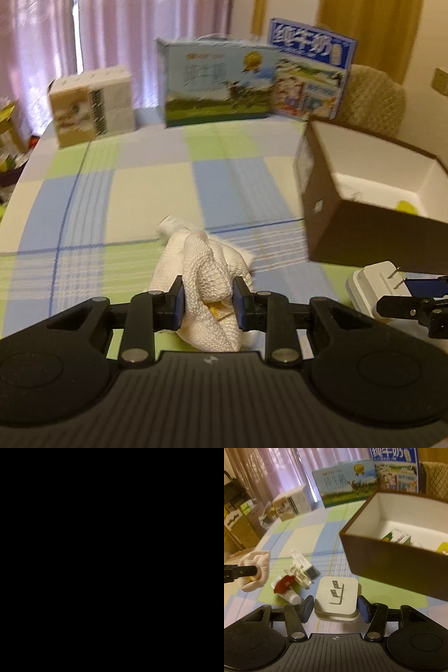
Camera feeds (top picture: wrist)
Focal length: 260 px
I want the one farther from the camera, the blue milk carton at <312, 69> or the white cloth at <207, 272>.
blue milk carton

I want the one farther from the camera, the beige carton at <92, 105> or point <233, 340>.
beige carton at <92, 105>

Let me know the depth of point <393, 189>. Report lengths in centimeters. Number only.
50.3

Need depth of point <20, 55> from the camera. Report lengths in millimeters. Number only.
838

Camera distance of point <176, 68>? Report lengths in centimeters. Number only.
45.4

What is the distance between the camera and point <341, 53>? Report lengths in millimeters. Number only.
498

